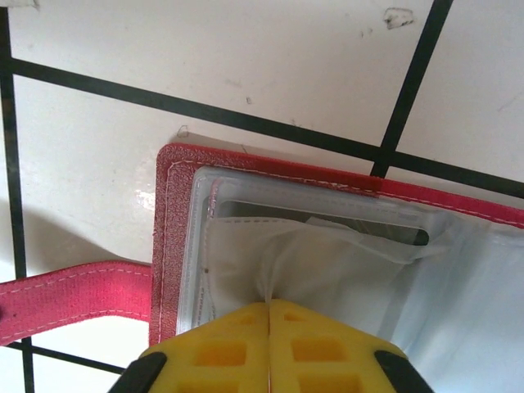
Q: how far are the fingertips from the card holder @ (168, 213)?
about 1.6 inches
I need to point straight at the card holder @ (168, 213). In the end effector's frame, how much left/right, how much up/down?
1.1 inches left / 1.1 inches up
